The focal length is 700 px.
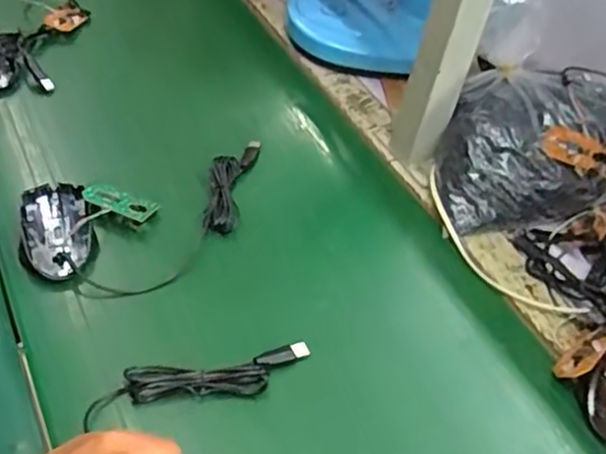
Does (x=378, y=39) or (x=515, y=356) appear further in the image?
(x=378, y=39)

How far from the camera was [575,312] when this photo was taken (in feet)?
2.074

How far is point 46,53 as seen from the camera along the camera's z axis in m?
0.827

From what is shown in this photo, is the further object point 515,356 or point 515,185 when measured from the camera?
point 515,185

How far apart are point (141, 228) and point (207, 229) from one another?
0.061 metres

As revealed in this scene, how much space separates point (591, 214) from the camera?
27.86 inches

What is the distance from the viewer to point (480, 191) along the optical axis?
2.251ft

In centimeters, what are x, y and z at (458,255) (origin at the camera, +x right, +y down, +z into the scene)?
(14.6, 2.7, 67.4)

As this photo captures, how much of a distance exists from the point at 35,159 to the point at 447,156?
0.415 metres

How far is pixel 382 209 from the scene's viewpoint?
0.725 meters

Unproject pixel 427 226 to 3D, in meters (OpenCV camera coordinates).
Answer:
(0.122, 0.000, 0.701)

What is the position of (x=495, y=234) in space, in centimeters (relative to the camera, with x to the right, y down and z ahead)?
(18.6, 0.7, 69.8)

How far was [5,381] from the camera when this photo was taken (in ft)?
1.733

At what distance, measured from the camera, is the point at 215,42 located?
918mm

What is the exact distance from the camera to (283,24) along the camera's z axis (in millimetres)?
921

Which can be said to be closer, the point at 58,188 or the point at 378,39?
the point at 58,188

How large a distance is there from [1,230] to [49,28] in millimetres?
340

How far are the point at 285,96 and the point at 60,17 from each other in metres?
0.297

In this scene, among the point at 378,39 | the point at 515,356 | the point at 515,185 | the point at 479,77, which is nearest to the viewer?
the point at 515,356

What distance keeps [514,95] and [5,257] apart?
513 mm

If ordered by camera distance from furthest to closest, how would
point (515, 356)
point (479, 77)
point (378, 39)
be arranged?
point (378, 39), point (479, 77), point (515, 356)

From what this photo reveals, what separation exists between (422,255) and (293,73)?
32.0 cm

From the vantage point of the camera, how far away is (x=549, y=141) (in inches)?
27.45
